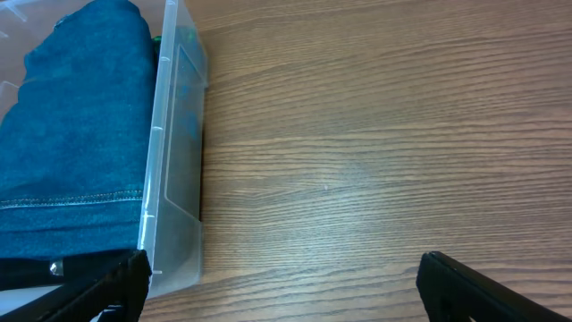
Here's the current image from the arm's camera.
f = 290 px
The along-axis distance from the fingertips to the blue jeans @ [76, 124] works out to 21.4 centimetres.
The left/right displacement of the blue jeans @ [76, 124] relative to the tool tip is 21.7 centimetres left.
